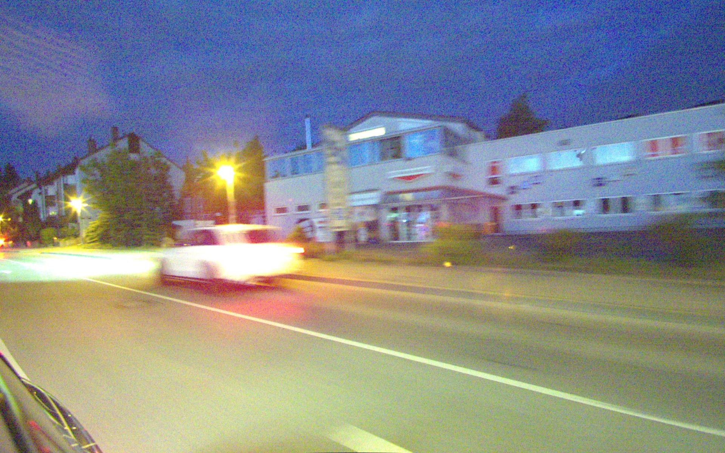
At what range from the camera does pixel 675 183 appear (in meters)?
21.4

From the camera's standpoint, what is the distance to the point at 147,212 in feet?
86.1

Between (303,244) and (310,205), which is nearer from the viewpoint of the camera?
(303,244)

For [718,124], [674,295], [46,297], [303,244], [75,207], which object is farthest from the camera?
[75,207]

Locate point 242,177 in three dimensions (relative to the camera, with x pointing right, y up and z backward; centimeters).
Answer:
(-1406, 575, -4645)

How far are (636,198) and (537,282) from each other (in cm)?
1948

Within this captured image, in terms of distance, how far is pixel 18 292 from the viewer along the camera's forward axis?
10002mm

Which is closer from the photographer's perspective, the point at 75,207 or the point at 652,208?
the point at 652,208

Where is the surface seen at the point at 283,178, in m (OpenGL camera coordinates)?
(-5.77, 3.55, -29.55)

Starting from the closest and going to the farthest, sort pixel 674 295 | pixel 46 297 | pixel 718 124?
pixel 674 295
pixel 46 297
pixel 718 124

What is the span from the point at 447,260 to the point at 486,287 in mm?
2878

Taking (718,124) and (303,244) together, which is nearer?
(303,244)

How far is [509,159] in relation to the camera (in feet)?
85.6

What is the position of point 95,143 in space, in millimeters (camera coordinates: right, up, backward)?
(-34512, 10463, -49699)

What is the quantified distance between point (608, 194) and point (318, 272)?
72.3 ft

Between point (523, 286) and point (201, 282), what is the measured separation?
7309 mm

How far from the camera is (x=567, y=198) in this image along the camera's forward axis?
79.8 feet

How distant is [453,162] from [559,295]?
735 inches

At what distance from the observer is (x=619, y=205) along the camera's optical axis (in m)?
22.9

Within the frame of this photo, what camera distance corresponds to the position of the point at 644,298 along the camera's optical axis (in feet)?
20.2

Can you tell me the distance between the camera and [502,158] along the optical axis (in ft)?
86.5

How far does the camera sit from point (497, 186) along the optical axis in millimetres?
26575

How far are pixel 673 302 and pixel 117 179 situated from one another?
119ft
